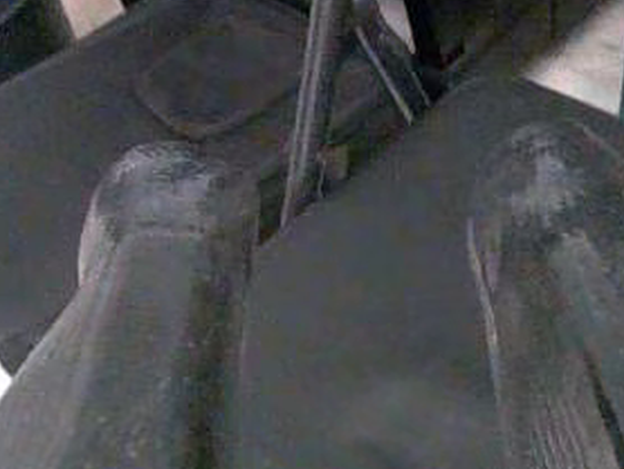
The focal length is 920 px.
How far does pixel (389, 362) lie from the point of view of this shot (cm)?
Depth: 44.9 centimeters.

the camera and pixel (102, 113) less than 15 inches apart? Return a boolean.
false

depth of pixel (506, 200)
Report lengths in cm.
I'd say 9.0 centimeters.

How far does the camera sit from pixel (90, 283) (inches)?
It's about 3.0 inches away.

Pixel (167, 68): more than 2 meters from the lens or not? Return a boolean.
false

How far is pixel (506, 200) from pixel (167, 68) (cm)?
Roughly 87.9 centimeters in a straight line.

